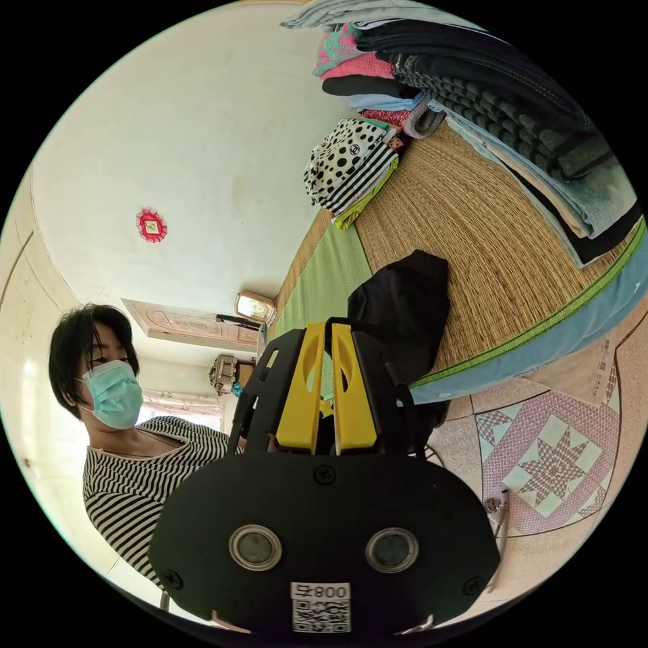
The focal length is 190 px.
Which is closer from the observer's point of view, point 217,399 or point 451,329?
point 451,329

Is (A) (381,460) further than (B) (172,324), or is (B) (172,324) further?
(B) (172,324)

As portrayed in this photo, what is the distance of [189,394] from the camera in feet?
9.068

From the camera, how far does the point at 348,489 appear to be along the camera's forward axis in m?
0.041

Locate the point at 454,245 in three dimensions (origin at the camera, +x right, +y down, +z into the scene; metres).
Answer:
(0.221, -0.140, 0.256)

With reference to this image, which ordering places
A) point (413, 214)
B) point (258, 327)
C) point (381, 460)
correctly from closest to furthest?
point (381, 460) → point (413, 214) → point (258, 327)

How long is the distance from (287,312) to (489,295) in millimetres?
1089

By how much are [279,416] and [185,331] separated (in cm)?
278.2

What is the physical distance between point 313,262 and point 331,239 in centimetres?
17.8

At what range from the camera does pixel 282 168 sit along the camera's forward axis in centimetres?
69.0

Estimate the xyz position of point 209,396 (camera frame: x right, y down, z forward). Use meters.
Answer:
(-2.032, 1.207, 2.917)

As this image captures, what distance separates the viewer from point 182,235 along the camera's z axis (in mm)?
909

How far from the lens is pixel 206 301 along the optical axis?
153.0cm

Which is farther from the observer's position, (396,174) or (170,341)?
(170,341)

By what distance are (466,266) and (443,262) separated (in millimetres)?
41

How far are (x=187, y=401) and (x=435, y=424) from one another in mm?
3632

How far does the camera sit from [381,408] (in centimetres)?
6.8

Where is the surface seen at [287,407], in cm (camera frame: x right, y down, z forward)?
(-1.4, 3.1, 7.0)

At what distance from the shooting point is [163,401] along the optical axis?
2.490m

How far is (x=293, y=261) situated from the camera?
1211 millimetres

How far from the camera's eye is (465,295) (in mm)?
237

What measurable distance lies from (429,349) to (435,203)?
11.33 inches

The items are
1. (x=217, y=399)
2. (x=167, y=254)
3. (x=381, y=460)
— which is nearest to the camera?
(x=381, y=460)
